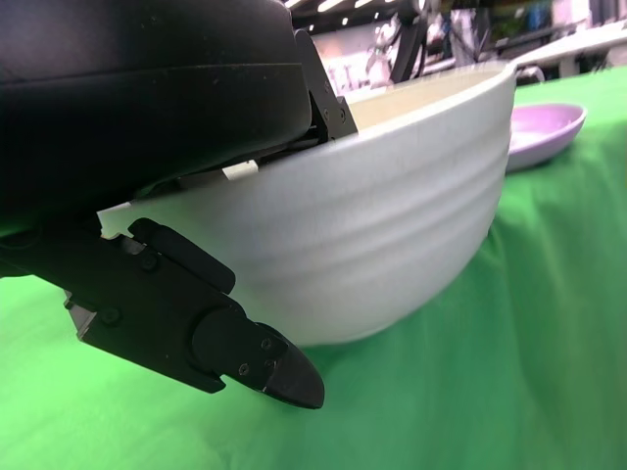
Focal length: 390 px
Q: Compute the depth of the surface at (417, 399) in camera coordinates. [mm] A rough figure will do. Leave out the unit.
A: 155
Q: The surface at (82, 435) and the surface at (43, 289): which of them is farther from the lens?
A: surface at (43, 289)
Q: The surface at (390, 438) closer than 220 millimetres to the lens?
A: Yes.
Q: Which one is more distant from the lens: the surface at (399, 395) or the surface at (581, 186)?
A: surface at (581, 186)
Q: What's the camera's distance to the surface at (101, 306), in mm? A rough figure will do. Leave out the unit.
A: 68
Q: Calculate the distance from the surface at (390, 438) to the surface at (101, 306). [mm] A rough figure will do. Leave out the unit.
A: 116
